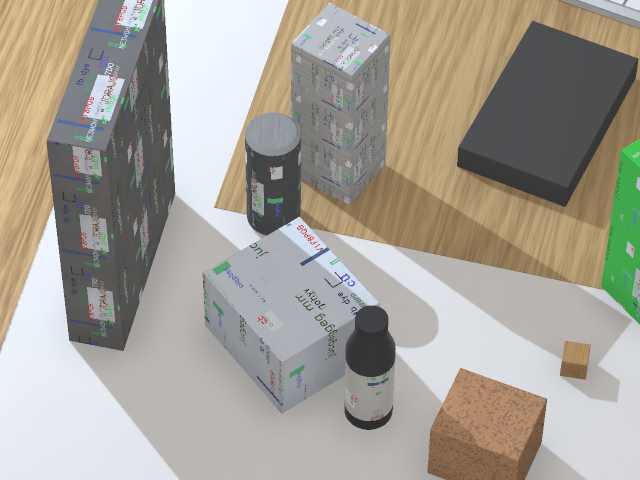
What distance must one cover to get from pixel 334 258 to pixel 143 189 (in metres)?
0.190

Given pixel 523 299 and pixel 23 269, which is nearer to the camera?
pixel 523 299

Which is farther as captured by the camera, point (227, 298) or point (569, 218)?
point (569, 218)

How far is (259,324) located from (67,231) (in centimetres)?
19.8

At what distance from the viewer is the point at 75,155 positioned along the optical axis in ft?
7.832

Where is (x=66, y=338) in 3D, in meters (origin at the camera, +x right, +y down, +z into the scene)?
(-0.242, 0.094, 2.622)

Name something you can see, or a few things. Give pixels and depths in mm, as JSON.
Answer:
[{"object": "can", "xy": [272, 172], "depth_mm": 2612}]

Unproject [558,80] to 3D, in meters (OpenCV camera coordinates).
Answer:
(0.241, -0.161, 2.778)

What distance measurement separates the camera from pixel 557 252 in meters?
2.688

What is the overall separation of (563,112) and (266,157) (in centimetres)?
33.8

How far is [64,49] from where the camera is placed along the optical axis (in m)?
3.708

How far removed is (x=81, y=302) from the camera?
2.564 metres

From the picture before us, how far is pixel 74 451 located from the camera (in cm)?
254.5

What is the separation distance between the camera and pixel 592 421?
256.9 cm

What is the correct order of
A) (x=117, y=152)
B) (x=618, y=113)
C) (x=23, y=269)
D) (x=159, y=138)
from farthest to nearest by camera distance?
(x=23, y=269) → (x=618, y=113) → (x=159, y=138) → (x=117, y=152)

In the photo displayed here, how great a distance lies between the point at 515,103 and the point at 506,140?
1.94 inches

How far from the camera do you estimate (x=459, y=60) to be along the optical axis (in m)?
2.837

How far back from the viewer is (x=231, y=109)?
2.796 meters
